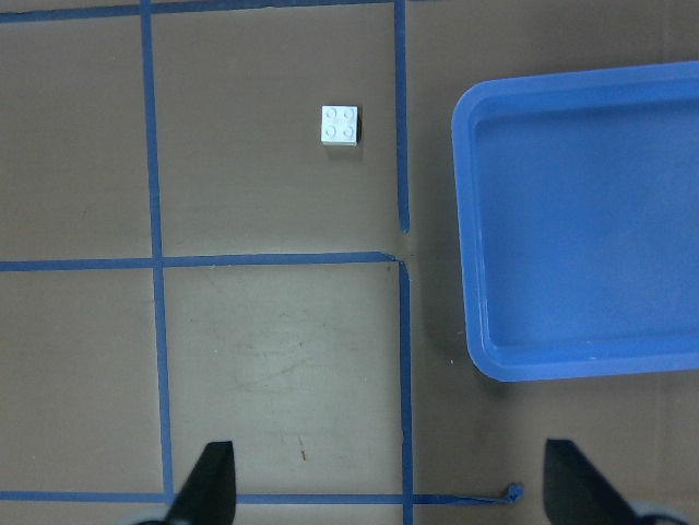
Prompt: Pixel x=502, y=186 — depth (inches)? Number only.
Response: 18.6

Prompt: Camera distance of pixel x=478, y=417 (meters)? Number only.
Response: 0.492

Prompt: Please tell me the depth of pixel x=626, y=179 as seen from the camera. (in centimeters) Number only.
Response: 46.6

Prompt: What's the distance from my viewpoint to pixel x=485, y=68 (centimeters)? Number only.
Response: 46.8

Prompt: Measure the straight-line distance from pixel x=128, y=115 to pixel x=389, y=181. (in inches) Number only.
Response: 10.3

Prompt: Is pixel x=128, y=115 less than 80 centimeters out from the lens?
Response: Yes.

